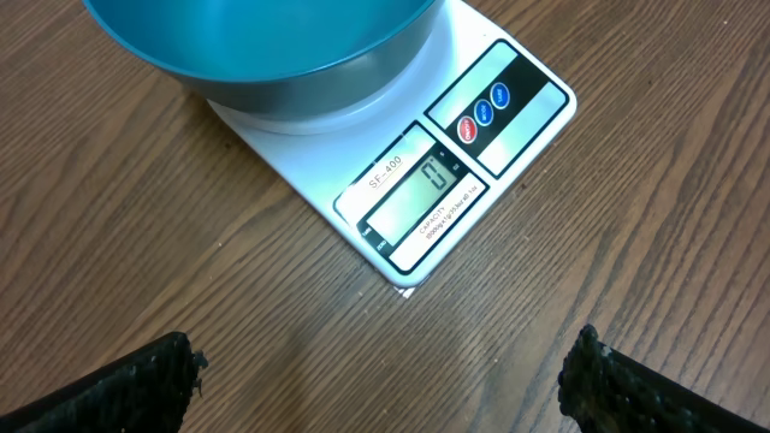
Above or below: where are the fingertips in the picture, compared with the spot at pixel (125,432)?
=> The fingertips appear above the spot at pixel (125,432) in the picture.
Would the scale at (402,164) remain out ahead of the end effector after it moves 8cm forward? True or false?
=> true
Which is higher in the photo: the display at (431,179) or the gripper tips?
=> The display at (431,179) is higher in the photo.
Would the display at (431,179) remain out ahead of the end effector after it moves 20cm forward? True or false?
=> false
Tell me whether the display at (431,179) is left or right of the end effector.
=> Right for the display at (431,179).
